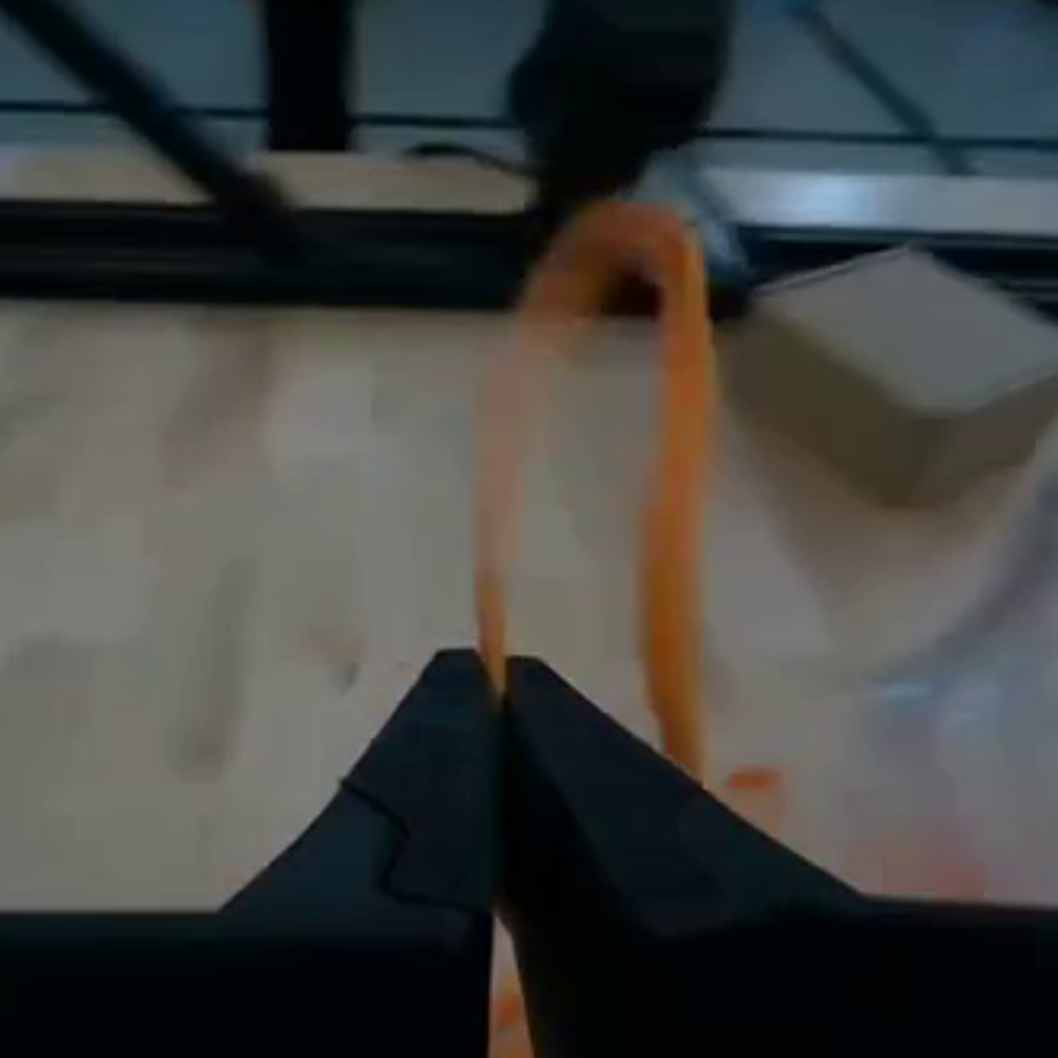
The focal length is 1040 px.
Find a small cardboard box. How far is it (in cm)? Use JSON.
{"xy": [893, 362], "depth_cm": 43.5}
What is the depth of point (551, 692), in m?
0.093
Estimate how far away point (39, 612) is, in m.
0.384
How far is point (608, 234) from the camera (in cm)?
54.5
